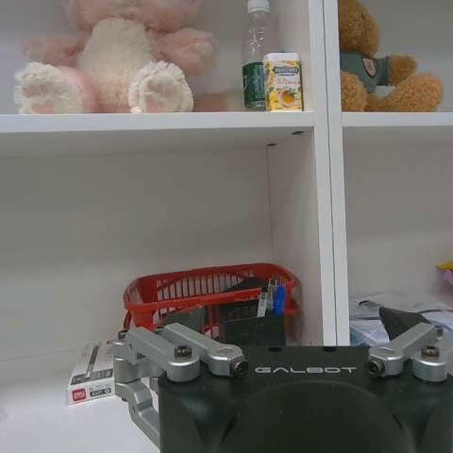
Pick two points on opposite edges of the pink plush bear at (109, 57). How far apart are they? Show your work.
True size ≈ 23.9 cm
Opposite edges: (28, 57), (210, 57)
Apparent size = 210 - 28 = 182 px
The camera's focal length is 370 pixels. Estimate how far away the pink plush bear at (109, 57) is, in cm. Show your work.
Distance = focal length · true size / apparent size = 370 · 23.9 / 182 = 48.6 cm
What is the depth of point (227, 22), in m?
0.639
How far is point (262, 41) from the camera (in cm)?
52.8
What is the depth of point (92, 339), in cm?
63.4
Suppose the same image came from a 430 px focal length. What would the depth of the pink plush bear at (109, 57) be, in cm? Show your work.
Distance = focal length · true size / apparent size = 430 · 23.9 / 182 = 56.5 cm
